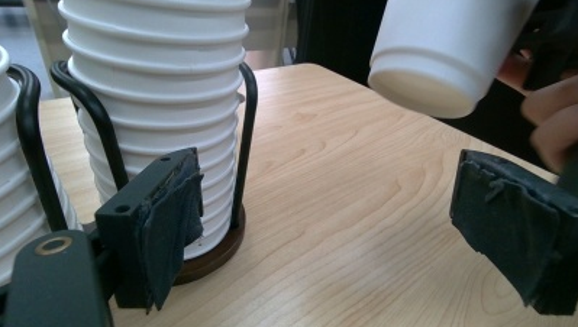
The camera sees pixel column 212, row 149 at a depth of 177 millimeters.
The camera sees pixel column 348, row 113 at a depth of 465 millimeters.
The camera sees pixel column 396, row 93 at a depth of 174 millimeters.
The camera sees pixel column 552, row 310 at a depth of 68 millimeters.
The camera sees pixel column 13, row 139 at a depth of 125 millimeters.
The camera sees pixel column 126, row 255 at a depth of 69 millimeters.
